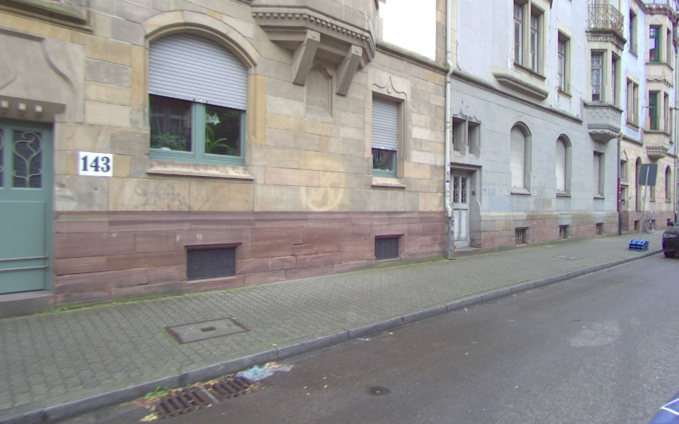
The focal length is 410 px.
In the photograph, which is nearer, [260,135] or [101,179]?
[101,179]

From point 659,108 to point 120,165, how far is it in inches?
1066

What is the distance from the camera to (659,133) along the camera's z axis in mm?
22258

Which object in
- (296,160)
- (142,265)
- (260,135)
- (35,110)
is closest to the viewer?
(35,110)

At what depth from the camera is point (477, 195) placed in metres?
11.6

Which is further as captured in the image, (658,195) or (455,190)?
(658,195)

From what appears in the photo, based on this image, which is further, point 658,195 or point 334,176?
point 658,195

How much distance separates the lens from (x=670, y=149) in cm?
2316

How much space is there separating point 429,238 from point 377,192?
203 centimetres

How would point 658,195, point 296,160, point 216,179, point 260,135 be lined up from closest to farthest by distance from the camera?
point 216,179 < point 260,135 < point 296,160 < point 658,195

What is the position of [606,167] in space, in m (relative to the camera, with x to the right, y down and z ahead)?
(11.82, -1.89, 18.06)

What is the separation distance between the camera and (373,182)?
8654 mm

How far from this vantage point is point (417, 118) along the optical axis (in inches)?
378

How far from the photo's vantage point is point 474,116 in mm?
11180

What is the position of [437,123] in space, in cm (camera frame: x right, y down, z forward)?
(242, -210, 1011)

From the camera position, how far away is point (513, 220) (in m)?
12.5

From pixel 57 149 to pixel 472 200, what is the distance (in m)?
9.77

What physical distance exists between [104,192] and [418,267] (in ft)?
19.8

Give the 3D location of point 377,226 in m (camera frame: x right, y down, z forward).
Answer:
(0.80, 0.28, 8.73)

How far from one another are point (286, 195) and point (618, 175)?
59.7ft

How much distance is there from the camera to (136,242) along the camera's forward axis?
574cm

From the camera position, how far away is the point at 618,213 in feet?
61.9

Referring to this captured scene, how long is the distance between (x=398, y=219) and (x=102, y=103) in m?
6.03
